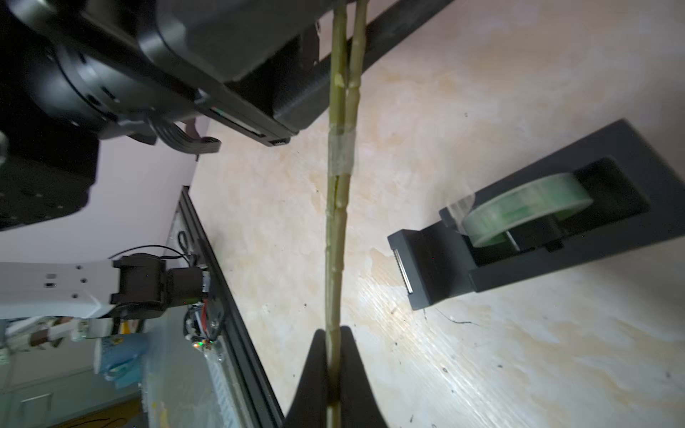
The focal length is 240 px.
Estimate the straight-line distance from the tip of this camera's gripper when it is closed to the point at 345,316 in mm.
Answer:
155

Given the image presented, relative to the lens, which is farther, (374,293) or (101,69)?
(374,293)

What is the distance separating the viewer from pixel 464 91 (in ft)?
0.61

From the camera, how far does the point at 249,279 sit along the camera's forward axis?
377 mm

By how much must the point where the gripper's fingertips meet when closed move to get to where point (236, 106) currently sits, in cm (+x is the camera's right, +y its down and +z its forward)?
(-3.6, -8.5, -0.8)

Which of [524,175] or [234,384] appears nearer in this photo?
[524,175]

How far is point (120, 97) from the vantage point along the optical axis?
9.7 centimetres

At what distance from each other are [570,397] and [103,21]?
24.7 centimetres

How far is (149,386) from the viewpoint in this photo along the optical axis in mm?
692

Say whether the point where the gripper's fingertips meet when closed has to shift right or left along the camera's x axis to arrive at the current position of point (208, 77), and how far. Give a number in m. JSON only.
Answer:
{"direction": "left", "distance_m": 0.038}

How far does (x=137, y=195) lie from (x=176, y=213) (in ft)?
0.33

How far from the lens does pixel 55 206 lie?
0.13m

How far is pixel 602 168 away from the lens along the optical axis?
0.10m

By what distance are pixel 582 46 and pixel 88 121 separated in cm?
27.4

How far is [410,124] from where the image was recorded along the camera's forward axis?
0.21m

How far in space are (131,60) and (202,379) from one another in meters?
0.55

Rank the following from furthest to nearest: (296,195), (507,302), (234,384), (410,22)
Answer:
1. (234,384)
2. (296,195)
3. (507,302)
4. (410,22)

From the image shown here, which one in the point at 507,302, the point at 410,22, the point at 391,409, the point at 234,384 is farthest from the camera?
the point at 234,384

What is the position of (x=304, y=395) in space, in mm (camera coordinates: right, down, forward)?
(-8, 47, 63)

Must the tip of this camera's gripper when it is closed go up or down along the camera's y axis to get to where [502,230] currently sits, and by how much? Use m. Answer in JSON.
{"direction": "up", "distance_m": 0.041}

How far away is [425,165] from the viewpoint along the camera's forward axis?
201 millimetres

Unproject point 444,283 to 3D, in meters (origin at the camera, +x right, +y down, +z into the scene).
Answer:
(0.069, 0.044, 0.148)

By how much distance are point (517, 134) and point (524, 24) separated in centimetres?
7.3

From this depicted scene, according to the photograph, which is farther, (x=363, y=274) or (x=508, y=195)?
(x=363, y=274)

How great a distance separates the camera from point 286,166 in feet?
1.12

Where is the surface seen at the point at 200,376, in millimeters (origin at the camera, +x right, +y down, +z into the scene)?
(-254, 304, 458)

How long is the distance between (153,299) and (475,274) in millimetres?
433
